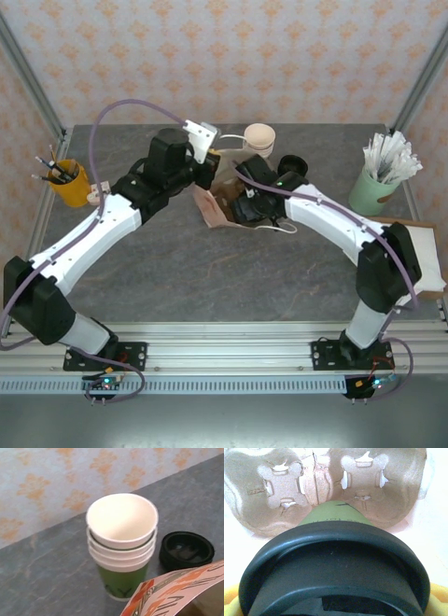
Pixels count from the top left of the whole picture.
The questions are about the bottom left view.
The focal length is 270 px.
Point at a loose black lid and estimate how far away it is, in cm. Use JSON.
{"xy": [186, 550], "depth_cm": 47.2}
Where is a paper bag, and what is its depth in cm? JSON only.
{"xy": [172, 590], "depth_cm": 11.0}
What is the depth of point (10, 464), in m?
0.42
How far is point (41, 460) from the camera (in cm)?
44.7
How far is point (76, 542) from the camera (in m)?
0.52
